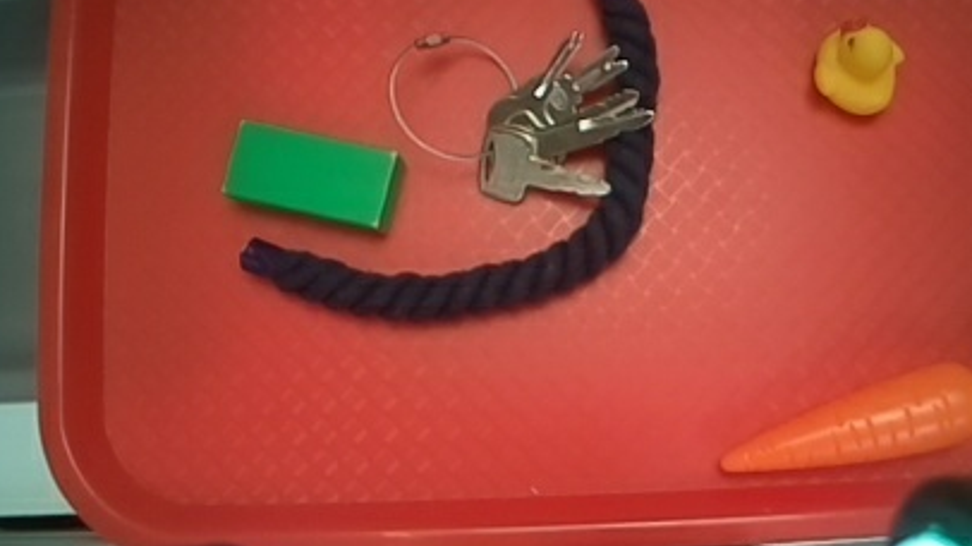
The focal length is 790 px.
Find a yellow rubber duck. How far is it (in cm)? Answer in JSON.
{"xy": [858, 73], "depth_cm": 29.3}
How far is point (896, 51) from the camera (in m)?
0.298
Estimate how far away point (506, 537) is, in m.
0.277
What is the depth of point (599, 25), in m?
0.306
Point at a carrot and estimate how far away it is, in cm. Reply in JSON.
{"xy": [872, 425], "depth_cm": 27.8}
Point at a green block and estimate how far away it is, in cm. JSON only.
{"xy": [314, 178], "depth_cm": 28.9}
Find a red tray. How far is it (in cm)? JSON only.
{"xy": [570, 475], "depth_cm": 29.3}
